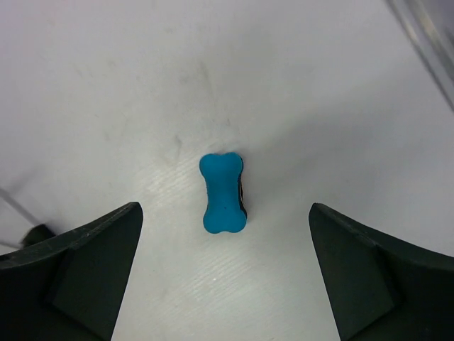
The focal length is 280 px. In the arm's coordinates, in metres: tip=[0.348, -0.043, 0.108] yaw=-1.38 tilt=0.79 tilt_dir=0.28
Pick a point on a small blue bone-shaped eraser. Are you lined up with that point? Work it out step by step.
Small blue bone-shaped eraser: pixel (221, 170)
Spot straight below the gripper: (231, 182)
Error right in the image ≈ -0.008 m
Error up in the image ≈ 0.011 m
Image right, in the arm's axes = (cos(yaw), sin(yaw)) = (cos(-1.38), sin(-1.38)) = (0.190, -0.982)
Image up, in the arm's axes = (-sin(yaw), cos(yaw)) = (0.982, 0.190)
Move = error right × image right + error up × image up = -0.008 × (0.190, -0.982) + 0.011 × (0.982, 0.190) = (0.009, 0.010) m
Goal = tip + move = (0.348, -0.043) + (0.009, 0.010) = (0.357, -0.033) m
Distance to move = √(0.009² + 0.010²) = 0.013 m
Lined up (within 0.02 m)? 0.013 < 0.02, so yes
